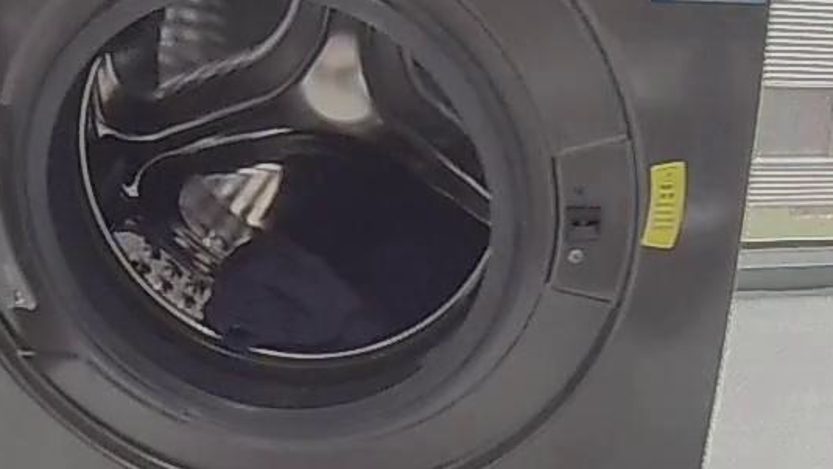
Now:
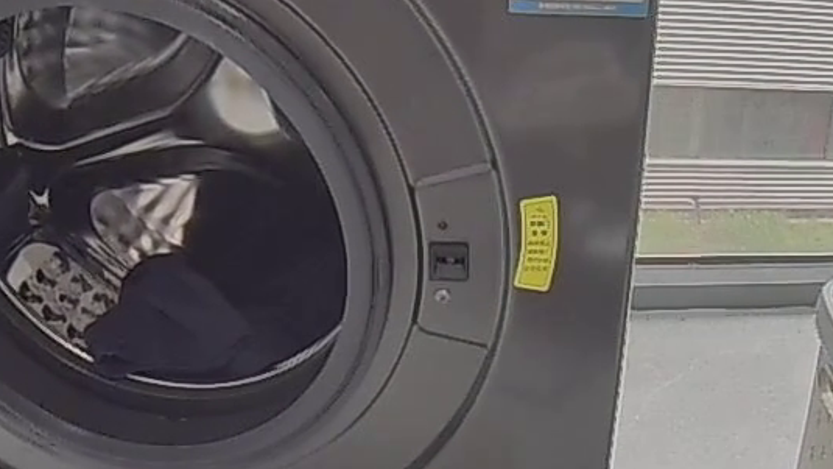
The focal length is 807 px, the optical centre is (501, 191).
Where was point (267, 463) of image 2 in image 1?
[398, 422]
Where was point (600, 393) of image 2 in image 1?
[708, 348]
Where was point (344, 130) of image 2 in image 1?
[495, 102]
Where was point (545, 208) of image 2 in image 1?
[674, 173]
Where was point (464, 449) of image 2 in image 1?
[586, 400]
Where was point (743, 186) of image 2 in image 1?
[777, 174]
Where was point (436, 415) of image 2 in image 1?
[562, 369]
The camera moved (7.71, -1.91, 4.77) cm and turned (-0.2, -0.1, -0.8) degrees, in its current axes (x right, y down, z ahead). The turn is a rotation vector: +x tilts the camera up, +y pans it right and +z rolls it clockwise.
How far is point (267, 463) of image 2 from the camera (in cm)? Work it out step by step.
Match in image 1: (398, 422)
Lens distortion: too large to triangulate
Depth ~ 48.7 cm
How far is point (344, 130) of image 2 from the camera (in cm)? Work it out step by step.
Match in image 1: (495, 102)
Lens distortion: small
Corrected for the turn = (495, 102) rotated by (0.2, 0.1, 0.8) degrees = (498, 99)
Disparity in x = 498 - 344 = 154 px
Pixels from centre = 498 - 501 = -3 px
Depth = (focal length * move right - pixels from centre * move ahead) / disparity = (807 * 7.71 - (-3) * 4.77) / 154 = (6221.97 - (-14.31)) / 154 = 6236.28 / 154 = 40.5 cm
